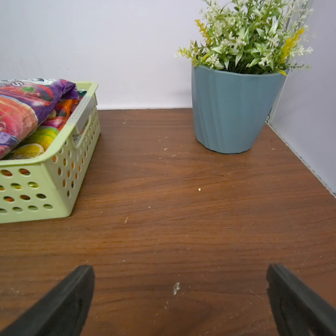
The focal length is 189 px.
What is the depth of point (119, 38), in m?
0.389
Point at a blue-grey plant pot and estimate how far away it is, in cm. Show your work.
Location: (230, 110)
Edges: (231, 153), (239, 73)
Apparent size = sqrt((239 - 231)^2 + (153 - 73)^2) = 80 px
Real size ≈ 12.1 cm
Depth = focal length * real size / apparent size = 189 * 12.1 / 80 = 28.6 cm
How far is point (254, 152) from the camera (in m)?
0.333
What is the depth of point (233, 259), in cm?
18.9
